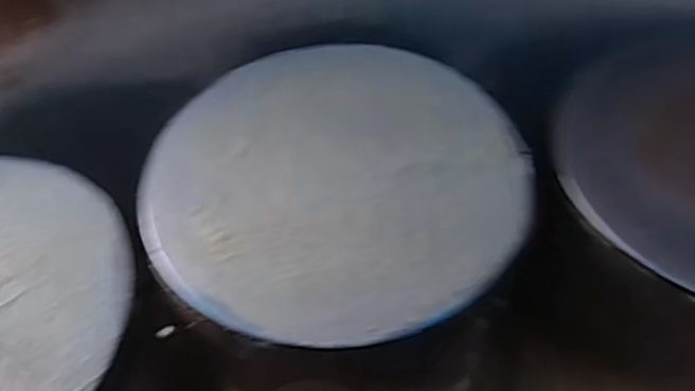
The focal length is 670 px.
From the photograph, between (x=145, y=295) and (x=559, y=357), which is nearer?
(x=145, y=295)

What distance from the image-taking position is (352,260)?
60.3cm

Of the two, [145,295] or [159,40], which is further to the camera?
[159,40]

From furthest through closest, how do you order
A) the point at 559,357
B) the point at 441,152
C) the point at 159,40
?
the point at 159,40, the point at 559,357, the point at 441,152

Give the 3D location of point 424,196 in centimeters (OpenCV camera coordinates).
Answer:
(7.2, 0.1, 64.0)

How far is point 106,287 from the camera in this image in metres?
0.596

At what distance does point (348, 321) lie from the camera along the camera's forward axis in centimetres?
56.5

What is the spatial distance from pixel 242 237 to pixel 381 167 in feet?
0.501

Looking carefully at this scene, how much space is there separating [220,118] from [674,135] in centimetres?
47.8

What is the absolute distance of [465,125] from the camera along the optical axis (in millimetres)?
688

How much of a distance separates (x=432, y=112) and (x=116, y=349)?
0.383 m

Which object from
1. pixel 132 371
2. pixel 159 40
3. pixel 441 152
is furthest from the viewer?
pixel 159 40

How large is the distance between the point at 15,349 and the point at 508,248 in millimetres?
442

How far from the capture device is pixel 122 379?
0.569 m

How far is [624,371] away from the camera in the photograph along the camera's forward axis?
757 mm

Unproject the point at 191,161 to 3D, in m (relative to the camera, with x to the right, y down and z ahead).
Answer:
(-0.162, -0.035, 0.679)

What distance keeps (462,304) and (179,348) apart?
1.605 feet

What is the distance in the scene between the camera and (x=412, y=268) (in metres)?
0.594

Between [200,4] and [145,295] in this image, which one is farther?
[200,4]

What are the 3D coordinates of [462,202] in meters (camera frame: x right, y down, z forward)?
(0.106, 0.007, 0.638)

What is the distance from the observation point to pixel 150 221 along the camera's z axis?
0.647 meters

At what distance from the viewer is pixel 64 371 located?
53.6 cm

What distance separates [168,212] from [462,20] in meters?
0.509
